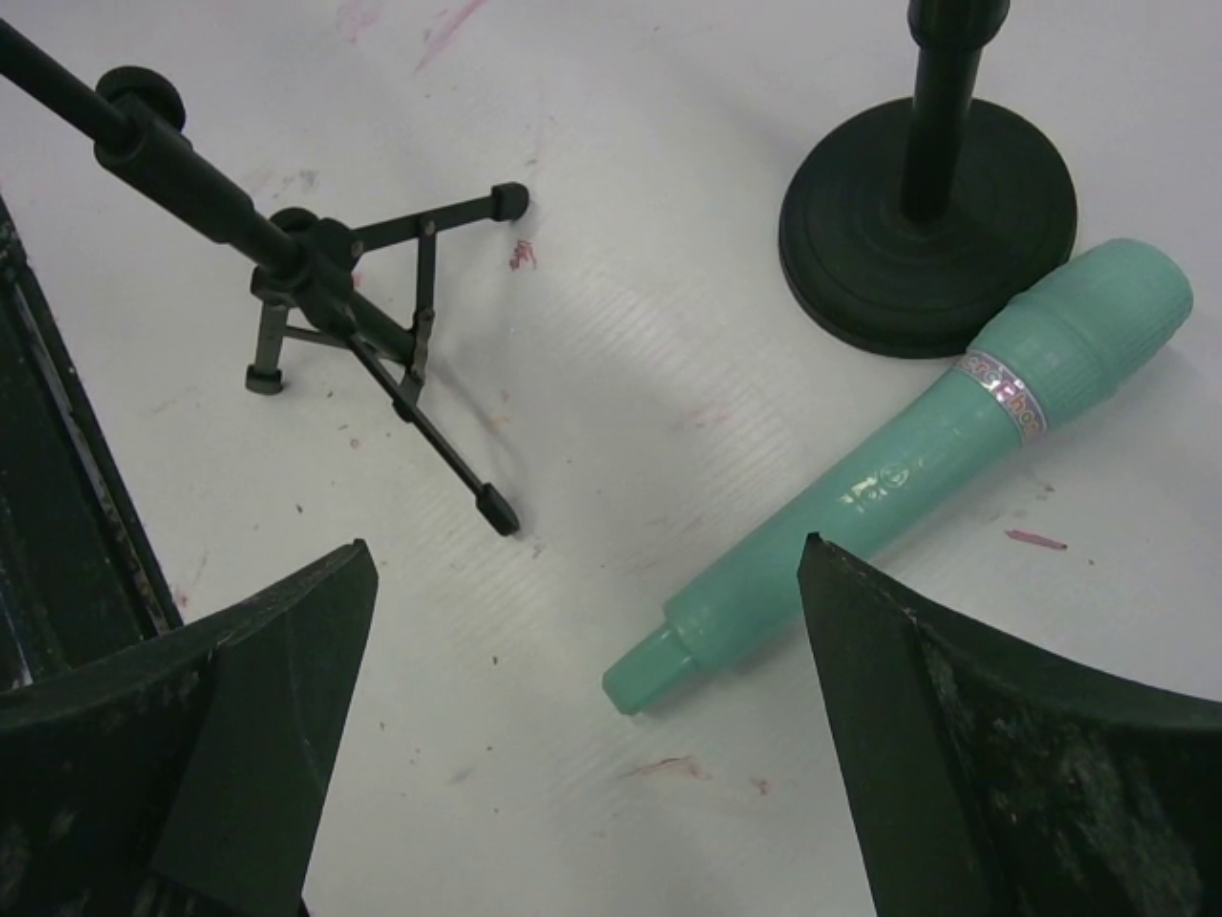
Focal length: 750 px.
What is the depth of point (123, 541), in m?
0.374
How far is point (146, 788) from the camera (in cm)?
7.8
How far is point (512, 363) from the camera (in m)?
0.337
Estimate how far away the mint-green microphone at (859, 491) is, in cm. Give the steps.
Actual size ~ 23.0 cm
Edge pixels: (605, 674), (1174, 266)
Size in the image = sqrt((1174 - 605)**2 + (674 - 266)**2) = 700 px
Distance = focal length * actual size / size in the image = 750 * 23.0 / 700 = 24.6 cm
